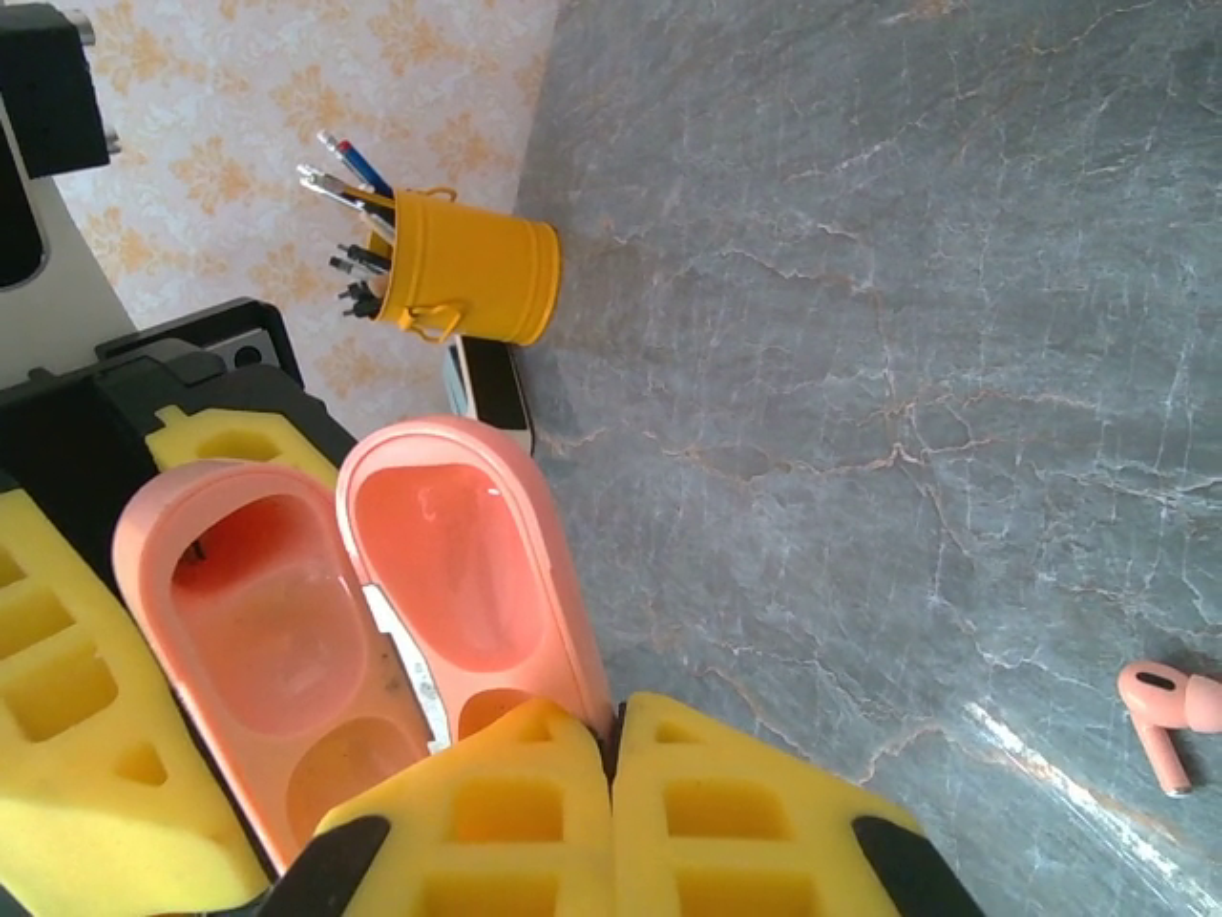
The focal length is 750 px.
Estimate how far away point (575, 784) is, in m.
0.069
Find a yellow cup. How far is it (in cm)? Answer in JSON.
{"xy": [472, 272], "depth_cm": 49.8}
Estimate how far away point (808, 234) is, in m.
0.315
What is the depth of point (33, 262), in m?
0.116
